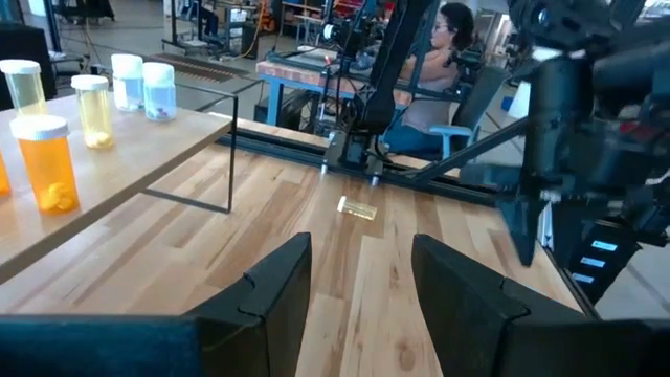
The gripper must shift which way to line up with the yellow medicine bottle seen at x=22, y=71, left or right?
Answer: left
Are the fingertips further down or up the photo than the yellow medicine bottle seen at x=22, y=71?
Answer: down
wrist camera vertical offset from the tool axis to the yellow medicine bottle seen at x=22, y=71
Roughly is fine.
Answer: up 5 cm
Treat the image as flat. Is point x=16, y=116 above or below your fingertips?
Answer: above
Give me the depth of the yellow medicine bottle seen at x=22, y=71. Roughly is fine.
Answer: ~30 cm
